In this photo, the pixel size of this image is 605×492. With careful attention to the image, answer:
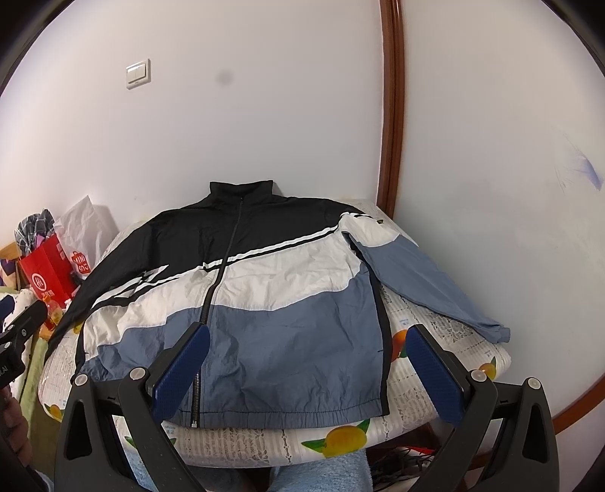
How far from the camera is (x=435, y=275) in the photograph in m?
0.447

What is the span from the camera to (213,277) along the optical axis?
1.446 feet

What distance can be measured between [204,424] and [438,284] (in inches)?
18.78

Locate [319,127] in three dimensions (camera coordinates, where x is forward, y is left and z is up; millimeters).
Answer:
(679, -52, 432)

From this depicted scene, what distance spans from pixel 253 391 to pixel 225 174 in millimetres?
690

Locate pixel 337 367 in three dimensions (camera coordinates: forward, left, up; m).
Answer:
(0.284, -0.045, -0.143)

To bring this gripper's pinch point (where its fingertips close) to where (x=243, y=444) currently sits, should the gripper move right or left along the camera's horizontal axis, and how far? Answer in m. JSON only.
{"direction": "left", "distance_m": 0.073}

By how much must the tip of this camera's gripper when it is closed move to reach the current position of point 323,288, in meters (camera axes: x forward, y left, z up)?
(0.281, -0.034, -0.016)

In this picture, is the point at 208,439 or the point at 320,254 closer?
the point at 208,439

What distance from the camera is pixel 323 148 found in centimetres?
73.5

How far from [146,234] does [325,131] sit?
64.9cm

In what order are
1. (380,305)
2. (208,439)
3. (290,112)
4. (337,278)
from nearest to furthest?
1. (208,439)
2. (380,305)
3. (337,278)
4. (290,112)

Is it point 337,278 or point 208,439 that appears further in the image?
point 337,278

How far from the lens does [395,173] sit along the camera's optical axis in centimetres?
75.6

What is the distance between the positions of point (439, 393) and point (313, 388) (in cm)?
22.6

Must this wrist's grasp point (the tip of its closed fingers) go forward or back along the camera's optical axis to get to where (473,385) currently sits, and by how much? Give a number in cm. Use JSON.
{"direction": "back", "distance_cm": 7.2}

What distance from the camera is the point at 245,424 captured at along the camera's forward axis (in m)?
0.225

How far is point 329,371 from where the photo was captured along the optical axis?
11.03 inches

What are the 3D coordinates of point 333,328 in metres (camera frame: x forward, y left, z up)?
(0.332, -0.045, -0.102)

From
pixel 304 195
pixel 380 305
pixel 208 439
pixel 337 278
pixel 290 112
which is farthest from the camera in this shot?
pixel 304 195

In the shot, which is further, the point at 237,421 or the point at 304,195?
the point at 304,195

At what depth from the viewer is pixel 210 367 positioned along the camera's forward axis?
0.276 m

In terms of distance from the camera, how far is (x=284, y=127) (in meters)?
0.661

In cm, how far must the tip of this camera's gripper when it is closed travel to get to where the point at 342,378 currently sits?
19.1

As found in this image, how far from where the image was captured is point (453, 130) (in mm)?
431

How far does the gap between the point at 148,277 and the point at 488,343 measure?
70.8cm

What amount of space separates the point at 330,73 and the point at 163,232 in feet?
2.319
